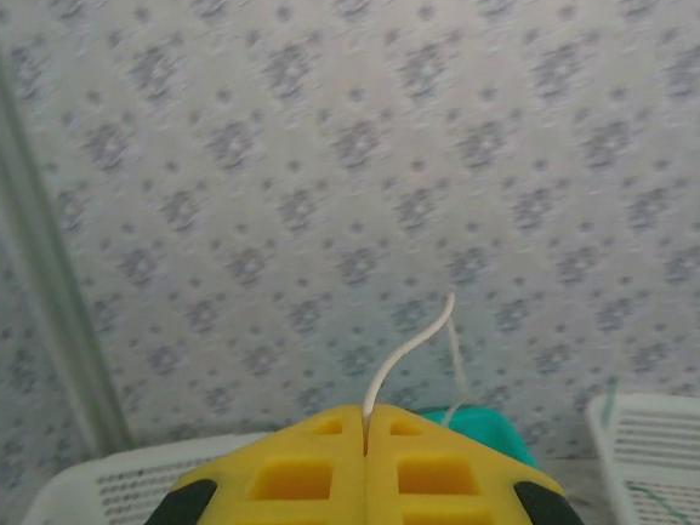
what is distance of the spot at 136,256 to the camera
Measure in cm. about 49.9 centimetres
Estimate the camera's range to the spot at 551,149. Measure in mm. about 437 millimetres
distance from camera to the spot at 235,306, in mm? about 530 millimetres
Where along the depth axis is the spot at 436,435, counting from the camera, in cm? about 7.7 centimetres
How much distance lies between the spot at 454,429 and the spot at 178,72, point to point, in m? about 0.480 metres
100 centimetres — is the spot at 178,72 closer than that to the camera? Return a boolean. true
